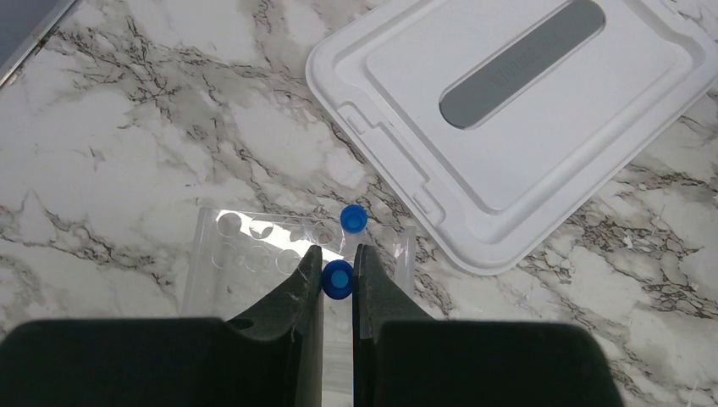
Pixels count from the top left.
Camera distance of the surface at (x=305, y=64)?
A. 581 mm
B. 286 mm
B
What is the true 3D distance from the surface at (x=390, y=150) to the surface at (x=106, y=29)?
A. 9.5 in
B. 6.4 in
A
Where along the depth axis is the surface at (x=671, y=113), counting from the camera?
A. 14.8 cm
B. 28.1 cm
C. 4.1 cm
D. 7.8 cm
B
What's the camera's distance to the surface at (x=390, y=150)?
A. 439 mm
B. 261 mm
B
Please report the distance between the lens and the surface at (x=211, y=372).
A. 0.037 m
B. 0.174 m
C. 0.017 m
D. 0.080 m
A
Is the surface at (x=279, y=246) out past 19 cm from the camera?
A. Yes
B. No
A
